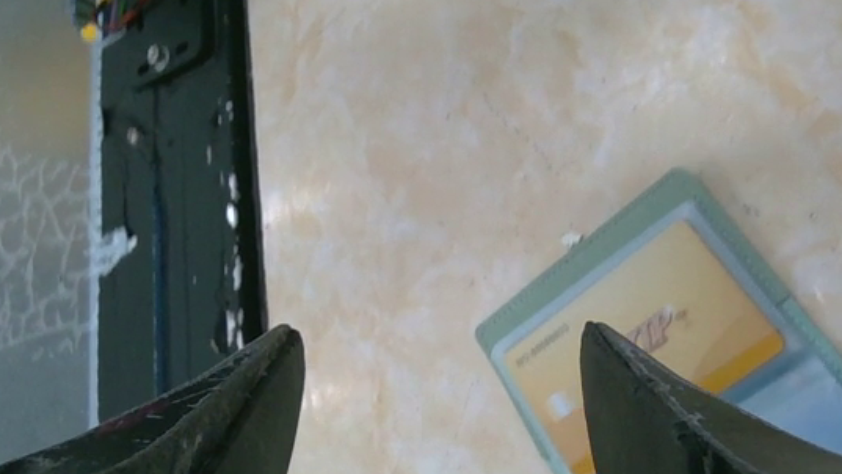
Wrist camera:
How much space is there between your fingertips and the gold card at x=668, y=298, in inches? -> It's 4.4 in.
